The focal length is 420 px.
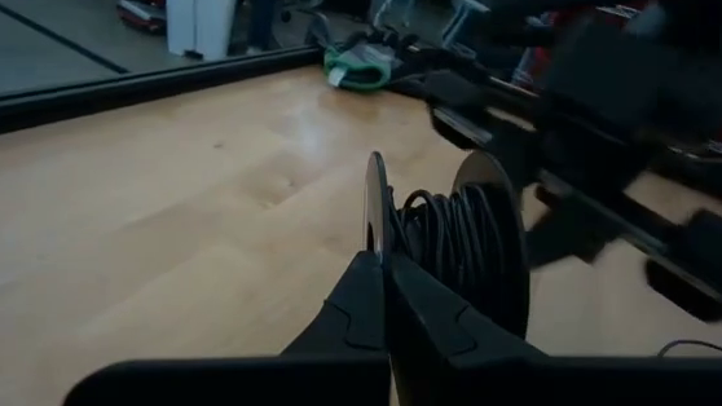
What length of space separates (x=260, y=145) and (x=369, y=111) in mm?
164

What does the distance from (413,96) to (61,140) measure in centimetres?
39.9

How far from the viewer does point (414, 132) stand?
45.2 cm

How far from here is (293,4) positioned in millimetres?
3472

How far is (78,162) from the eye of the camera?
0.265 metres

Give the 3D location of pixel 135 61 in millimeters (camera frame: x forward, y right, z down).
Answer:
(2419, -1339, -840)

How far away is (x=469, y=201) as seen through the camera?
136mm

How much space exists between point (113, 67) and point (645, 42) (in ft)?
8.699

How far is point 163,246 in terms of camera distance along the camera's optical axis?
226 millimetres

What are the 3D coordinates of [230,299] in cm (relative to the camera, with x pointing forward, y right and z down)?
(20.8, -6.5, 4.8)

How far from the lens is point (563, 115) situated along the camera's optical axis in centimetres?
19.8

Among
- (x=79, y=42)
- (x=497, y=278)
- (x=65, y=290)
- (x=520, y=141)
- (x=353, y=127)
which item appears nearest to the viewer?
(x=497, y=278)

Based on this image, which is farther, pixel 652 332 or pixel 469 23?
pixel 469 23

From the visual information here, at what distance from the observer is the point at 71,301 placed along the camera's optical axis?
18.3 cm

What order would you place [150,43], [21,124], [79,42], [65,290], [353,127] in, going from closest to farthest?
[65,290]
[21,124]
[353,127]
[79,42]
[150,43]

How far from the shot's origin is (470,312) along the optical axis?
73mm

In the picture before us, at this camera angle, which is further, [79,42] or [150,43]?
[150,43]

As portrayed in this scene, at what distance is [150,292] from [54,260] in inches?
1.98

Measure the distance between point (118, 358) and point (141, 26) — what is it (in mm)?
3402

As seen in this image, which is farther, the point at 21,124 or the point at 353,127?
the point at 353,127

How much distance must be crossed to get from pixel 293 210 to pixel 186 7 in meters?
2.740

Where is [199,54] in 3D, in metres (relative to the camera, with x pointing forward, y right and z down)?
(2.697, -1.058, -0.972)

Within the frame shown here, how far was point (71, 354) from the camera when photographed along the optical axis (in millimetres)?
164
